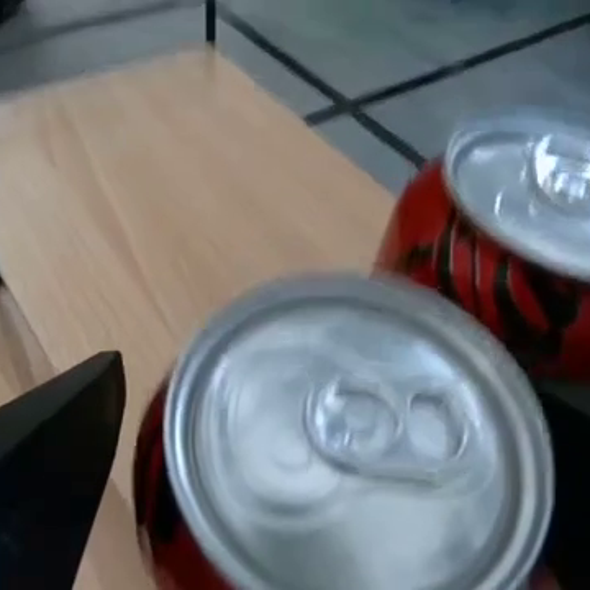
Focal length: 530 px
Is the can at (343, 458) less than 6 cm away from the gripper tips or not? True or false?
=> True
